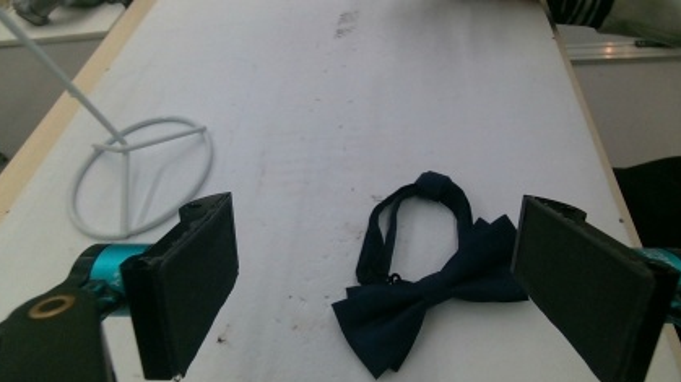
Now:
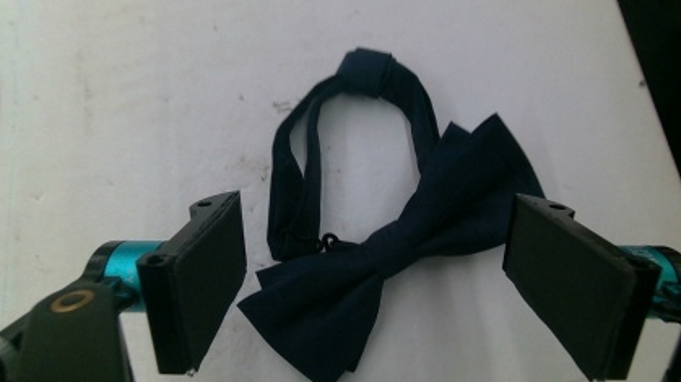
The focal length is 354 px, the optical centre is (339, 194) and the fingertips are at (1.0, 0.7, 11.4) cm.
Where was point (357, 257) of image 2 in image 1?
[411, 288]
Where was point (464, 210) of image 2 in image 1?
[484, 271]
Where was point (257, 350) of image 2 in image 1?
[333, 343]
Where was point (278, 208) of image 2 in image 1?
[366, 253]
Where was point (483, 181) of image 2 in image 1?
[497, 254]
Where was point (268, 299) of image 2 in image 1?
[351, 305]
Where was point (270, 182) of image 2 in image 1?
[363, 240]
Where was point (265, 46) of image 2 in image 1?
[372, 162]
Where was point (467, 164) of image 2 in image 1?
[487, 242]
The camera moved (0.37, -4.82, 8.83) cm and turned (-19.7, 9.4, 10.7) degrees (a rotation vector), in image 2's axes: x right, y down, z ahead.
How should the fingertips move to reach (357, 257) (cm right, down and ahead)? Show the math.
Same point in image 1: (411, 288)
Lens distortion: small
Without the rotation = (411, 288) rotated by (19.7, -9.4, -10.7) degrees = (355, 155)
Shift in y = 155 − 257 = -102 px
Pixels from centre = 155 − 194 = -39 px
Depth = (focal length × move down − pixels from centre × move ahead) ÷ shift = (354 × (-4.82) − (-39) × 8.83) ÷ (-102) = (-1706.28 − (-344.37)) ÷ (-102) = -1361.91 ÷ (-102) = 13.4 cm
Right of the camera = (x − centre x) × depth ÷ focal length = (357 − 339) × 13.4 ÷ 354 = 0.7 cm
Down from the camera = (y − centre y) × depth ÷ focal length = (257 − 194) × 13.4 ÷ 354 = 2.4 cm
From the fingertips = (right, down, depth) − fingertips = (0.7, 2.4, 13.4) − (1.0, 0.7, 11.4) = (-0.3, 1.7, 2.0) cm
Between the fingers? no
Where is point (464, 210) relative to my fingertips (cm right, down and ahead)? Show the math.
Same point in image 1: (484, 271)
Lens distortion: small
Without the rotation = (484, 271) rotated by (19.7, -9.4, -10.7) degrees = (419, 126)
Shift in y = 126 − 210 = -84 px
Pixels from centre = 126 − 194 = -68 px
Depth = (focal length × move down − pixels from centre × move ahead) ÷ shift = (354 × (-4.82) − (-68) × 8.83) ÷ (-84) = (-1706.28 − (-600.44)) ÷ (-84) = -1105.84 ÷ (-84) = 13.2 cm
Right of the camera = (x − centre x) × depth ÷ focal length = (464 − 339) × 13.2 ÷ 354 = 4.7 cm
Down from the camera = (y − centre y) × depth ÷ focal length = (210 − 194) × 13.2 ÷ 354 = 0.6 cm
From the fingertips = (right, down, depth) − fingertips = (4.7, 0.6, 13.2) − (1.0, 0.7, 11.4) = (3.7, -0.1, 1.8) cm
Between the fingers? no
